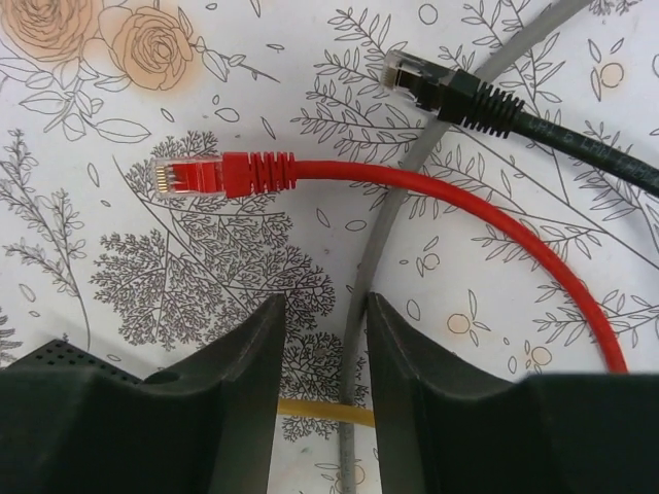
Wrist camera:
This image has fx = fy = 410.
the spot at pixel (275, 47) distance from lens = 136 mm
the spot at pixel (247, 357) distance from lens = 87 mm
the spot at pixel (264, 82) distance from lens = 138 mm
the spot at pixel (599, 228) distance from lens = 140 mm
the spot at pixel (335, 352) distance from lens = 158 mm
